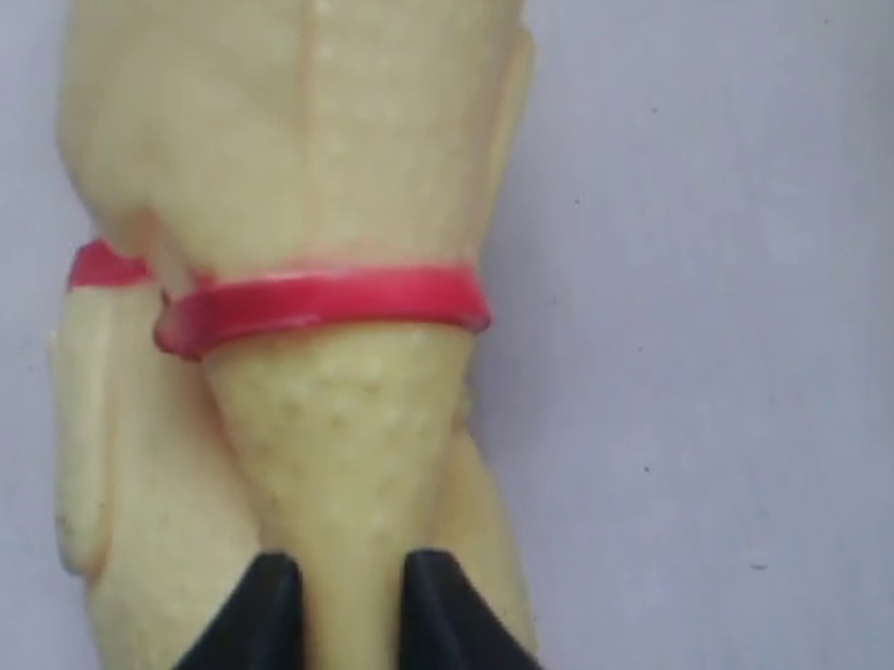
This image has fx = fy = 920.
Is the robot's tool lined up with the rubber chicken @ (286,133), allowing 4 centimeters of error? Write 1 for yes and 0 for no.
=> 0
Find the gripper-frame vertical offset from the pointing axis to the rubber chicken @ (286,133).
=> up by 6.0 centimeters
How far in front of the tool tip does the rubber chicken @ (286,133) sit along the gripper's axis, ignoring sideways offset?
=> ~1.3 centimeters
